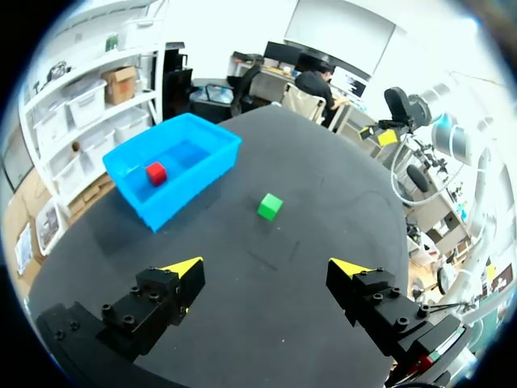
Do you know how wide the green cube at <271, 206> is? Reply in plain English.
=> Maybe 3 cm.
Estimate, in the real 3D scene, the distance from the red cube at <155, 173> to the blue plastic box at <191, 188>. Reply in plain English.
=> Looks like 8 cm.
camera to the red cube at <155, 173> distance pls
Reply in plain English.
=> That's 25 cm.
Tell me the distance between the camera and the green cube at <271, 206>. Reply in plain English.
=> The camera is 28 cm from the green cube at <271, 206>.
